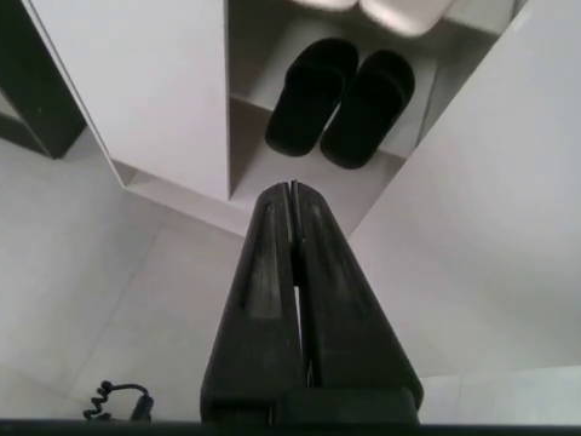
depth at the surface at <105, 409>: 750 mm.
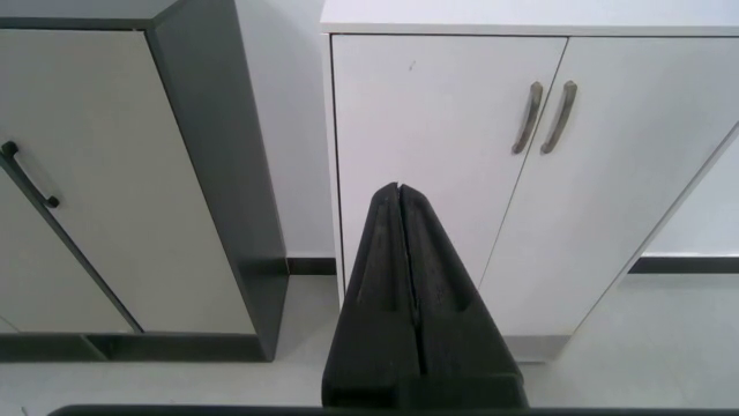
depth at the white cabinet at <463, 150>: 470 mm.
